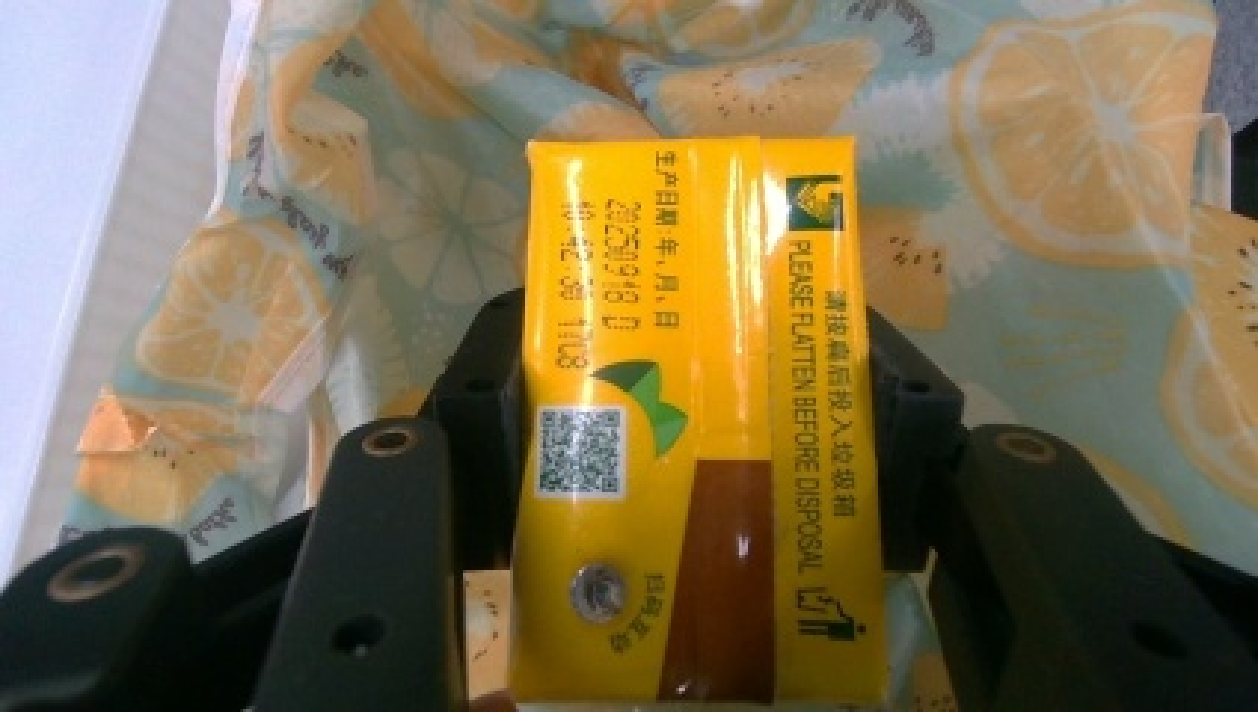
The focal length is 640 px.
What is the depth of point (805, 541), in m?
0.082
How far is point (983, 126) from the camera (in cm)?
10.9
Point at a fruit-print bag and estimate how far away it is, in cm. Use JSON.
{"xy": [1060, 259], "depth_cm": 10.3}
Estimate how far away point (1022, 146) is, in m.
0.107
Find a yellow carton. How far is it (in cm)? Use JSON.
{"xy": [701, 556], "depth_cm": 8.2}
